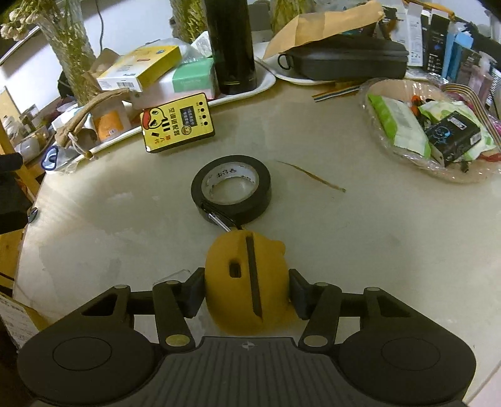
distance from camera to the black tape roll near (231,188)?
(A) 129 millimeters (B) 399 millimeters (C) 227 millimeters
(C)
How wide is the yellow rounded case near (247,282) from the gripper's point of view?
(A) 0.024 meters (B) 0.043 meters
(B)
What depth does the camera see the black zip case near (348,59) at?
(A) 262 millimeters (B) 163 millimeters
(A)
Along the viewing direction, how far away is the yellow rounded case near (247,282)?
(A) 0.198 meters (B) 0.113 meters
(B)
